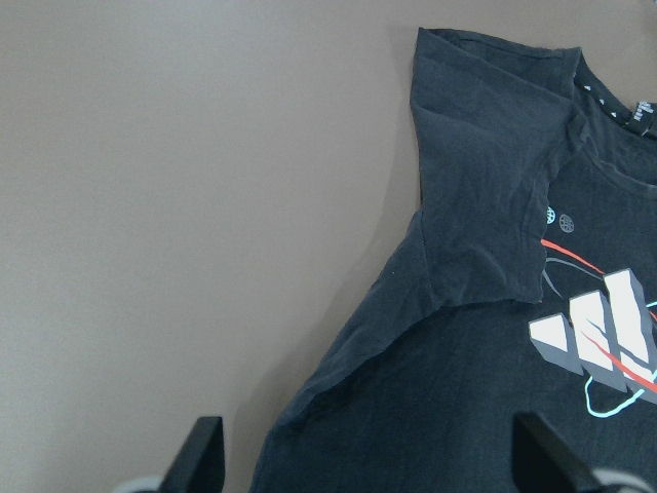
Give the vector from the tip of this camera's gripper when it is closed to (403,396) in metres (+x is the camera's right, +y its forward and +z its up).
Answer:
(0.039, 0.182, -0.050)

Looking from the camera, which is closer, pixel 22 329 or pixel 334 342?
pixel 22 329

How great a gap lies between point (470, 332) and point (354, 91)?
21.4 cm

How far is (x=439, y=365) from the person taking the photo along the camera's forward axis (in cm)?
35.7

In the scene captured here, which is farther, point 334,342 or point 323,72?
point 323,72

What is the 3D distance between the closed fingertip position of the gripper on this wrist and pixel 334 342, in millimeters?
168

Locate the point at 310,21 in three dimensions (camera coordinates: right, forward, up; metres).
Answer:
(-0.018, 0.387, 0.183)

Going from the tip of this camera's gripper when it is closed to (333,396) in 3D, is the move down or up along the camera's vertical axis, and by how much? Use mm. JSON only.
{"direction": "down", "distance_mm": 45}

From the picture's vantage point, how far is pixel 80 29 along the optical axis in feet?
1.052

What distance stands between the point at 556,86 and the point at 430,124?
0.158 meters

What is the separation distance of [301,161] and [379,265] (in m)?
0.098

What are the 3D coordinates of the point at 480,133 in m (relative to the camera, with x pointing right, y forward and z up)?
(0.124, 0.398, 0.095)

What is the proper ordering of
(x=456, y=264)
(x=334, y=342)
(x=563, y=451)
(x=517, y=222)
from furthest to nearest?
(x=517, y=222)
(x=456, y=264)
(x=334, y=342)
(x=563, y=451)

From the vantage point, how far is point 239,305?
319 mm

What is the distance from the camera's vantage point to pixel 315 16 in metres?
0.389

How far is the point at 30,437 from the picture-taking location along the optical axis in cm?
26.5

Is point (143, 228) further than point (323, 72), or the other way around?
point (323, 72)

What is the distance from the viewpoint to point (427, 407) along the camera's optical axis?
1.136 ft

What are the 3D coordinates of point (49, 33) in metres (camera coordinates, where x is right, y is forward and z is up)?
(-0.188, 0.313, 0.141)

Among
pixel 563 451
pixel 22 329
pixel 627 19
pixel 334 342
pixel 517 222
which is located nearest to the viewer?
pixel 563 451

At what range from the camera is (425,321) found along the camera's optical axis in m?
0.362

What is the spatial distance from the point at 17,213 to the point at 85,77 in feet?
0.329

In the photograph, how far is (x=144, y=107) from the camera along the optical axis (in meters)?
0.325

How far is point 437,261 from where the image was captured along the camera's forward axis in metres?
0.358

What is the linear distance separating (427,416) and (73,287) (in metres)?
0.253

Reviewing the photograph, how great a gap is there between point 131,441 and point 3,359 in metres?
0.086

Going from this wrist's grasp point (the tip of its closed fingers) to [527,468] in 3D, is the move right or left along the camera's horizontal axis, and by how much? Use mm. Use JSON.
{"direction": "right", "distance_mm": 43}
